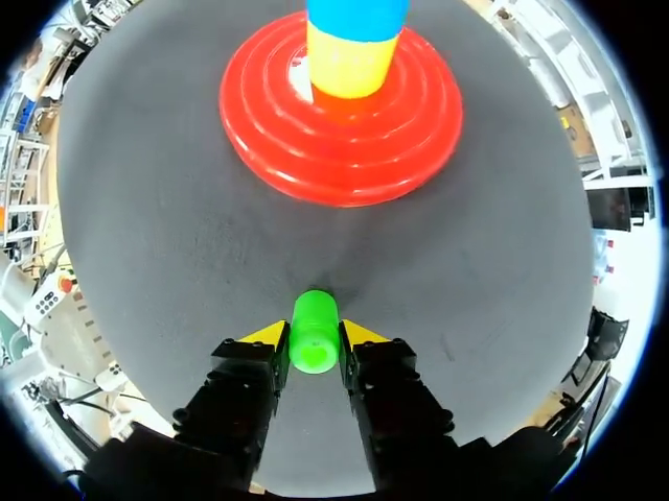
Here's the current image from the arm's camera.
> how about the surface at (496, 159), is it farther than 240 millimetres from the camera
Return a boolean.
false
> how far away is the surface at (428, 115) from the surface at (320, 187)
83 millimetres
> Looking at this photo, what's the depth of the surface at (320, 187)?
114 millimetres
